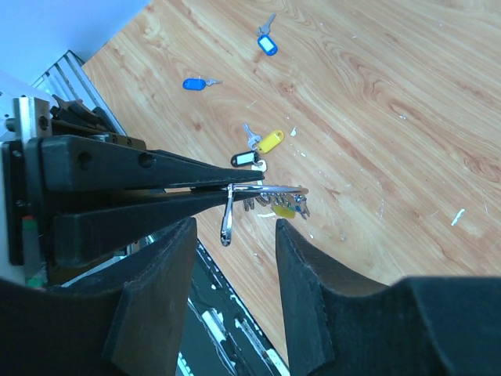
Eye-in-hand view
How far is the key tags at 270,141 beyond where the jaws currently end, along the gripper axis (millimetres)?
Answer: Close to 292 millimetres.
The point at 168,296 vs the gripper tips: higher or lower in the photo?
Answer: The point at 168,296 is lower in the photo.
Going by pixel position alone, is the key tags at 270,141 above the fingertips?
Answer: Yes.
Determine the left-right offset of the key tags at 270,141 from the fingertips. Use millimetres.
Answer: Roughly 42 millimetres right.
